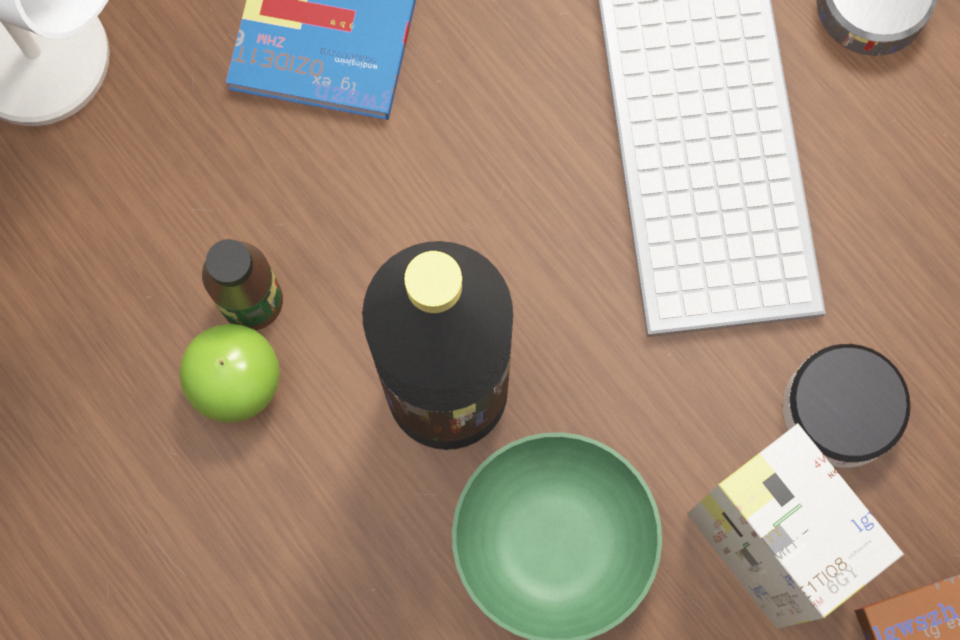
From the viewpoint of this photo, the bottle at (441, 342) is 0.865 meters away.
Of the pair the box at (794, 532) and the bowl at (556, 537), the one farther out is the bowl.
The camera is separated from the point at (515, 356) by 1.137 meters.
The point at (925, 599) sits 1.066 meters from the camera.
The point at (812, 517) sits 0.950 meters from the camera.
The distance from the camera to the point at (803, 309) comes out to 1.130 meters.
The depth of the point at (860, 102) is 1.182 meters.
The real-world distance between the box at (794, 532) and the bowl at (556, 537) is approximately 0.208 meters.
